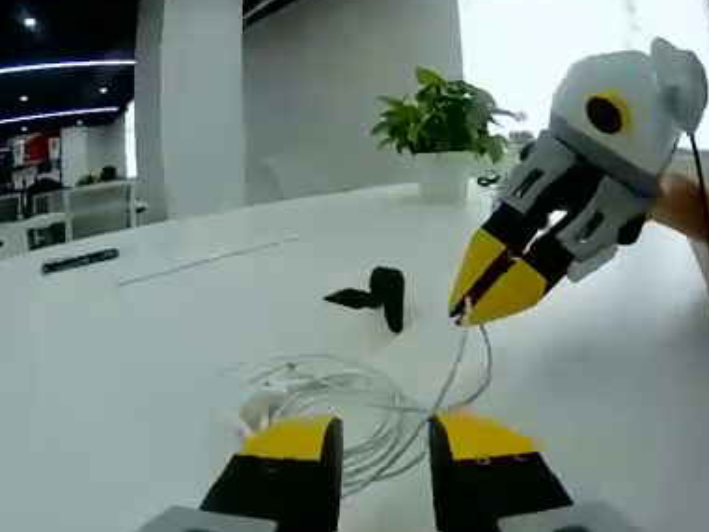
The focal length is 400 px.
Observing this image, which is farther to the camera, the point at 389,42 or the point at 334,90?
the point at 334,90

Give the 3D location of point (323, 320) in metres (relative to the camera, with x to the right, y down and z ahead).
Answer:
(-0.024, 0.041, 0.299)

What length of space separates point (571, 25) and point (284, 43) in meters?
2.399

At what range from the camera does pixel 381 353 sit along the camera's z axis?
0.242m

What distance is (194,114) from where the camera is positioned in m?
2.404

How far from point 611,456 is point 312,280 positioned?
12.52 inches

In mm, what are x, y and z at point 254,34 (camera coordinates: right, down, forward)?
(-1011, -2228, 3280)

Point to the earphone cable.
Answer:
[456,364]

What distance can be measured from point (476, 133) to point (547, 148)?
0.745 meters

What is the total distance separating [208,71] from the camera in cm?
242.2

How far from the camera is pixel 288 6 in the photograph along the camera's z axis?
2.944 m

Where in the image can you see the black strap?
(374, 297)

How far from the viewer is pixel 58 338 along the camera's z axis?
0.253 metres

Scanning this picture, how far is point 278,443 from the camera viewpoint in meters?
0.089

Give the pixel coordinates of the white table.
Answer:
(41, 363)

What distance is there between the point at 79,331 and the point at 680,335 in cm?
46.2

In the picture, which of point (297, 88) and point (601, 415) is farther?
point (297, 88)

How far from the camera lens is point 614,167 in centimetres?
18.4

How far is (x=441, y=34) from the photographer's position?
2.180 metres

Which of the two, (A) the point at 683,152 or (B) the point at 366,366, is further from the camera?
(A) the point at 683,152
